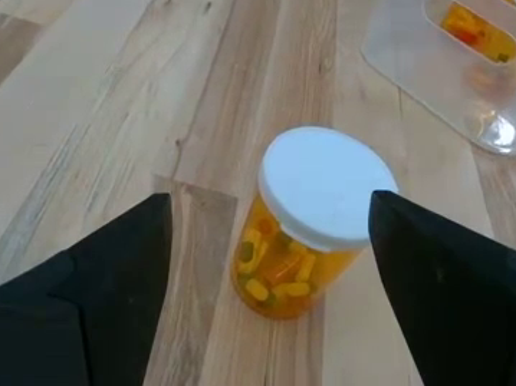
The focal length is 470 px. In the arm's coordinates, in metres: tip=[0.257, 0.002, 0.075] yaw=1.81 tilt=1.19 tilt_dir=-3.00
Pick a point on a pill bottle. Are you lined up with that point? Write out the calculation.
Pill bottle: at (305, 237)
Spot straight below the gripper: (204, 364)
Error right in the image ≈ 0.018 m
Error up in the image ≈ 0.016 m
Image right, in the arm's axes = (cos(yaw), sin(yaw)) = (cos(1.81), sin(1.81)) = (-0.237, 0.972)
Image up, in the arm's axes = (-sin(yaw), cos(yaw)) = (-0.972, -0.237)
Move = error right * image right + error up * image up = 0.018 * (-0.237, 0.972) + 0.016 * (-0.972, -0.237) = (-0.020, 0.014) m
New position = tip + move = (0.257, 0.002) + (-0.020, 0.014) = (0.237, 0.016) m
Length of the move = sqrt((-0.020)^2 + 0.014^2) = 0.024 m
Lined up (within 0.02 m)? 0.024 >= 0.02, so no
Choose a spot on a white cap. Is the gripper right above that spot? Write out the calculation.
White cap: at (324, 171)
Spot straight below the gripper: (204, 364)
Error right in the image ≈ 0.025 m
Error up in the image ≈ 0.038 m
Image right, in the arm's axes = (cos(yaw), sin(yaw)) = (cos(1.81), sin(1.81)) = (-0.237, 0.972)
Image up, in the arm's axes = (-sin(yaw), cos(yaw)) = (-0.972, -0.237)
Move = error right * image right + error up * image up = 0.025 * (-0.237, 0.972) + 0.038 * (-0.972, -0.237) = (-0.043, 0.015) m
New position = tip + move = (0.257, 0.002) + (-0.043, 0.015) = (0.214, 0.017) m
Length of the move = sqrt((-0.043)^2 + 0.015^2) = 0.046 m
Lined up (within 0.02 m)? 0.046 >= 0.02, so no
